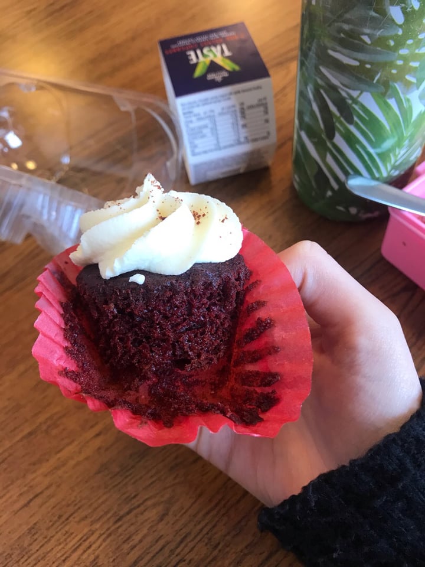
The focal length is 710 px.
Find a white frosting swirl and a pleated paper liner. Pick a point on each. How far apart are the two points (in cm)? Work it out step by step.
White frosting swirl: pixel (157, 233), depth ~ 22.3 cm
Pleated paper liner: pixel (245, 359), depth ~ 24.3 cm
Difference in the image plane ~ 5.0 cm
Depth difference = 24.3 - 22.3 = 2.0 cm
Total distance = sqrt(difference in the image plane**2 + depth difference**2) = sqrt(5.0**2 + 2.0**2) = 5.4 cm
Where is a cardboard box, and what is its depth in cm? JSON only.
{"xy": [220, 101], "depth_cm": 30.9}
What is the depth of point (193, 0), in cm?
40.4
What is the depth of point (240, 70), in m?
0.311
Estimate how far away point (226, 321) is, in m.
0.241
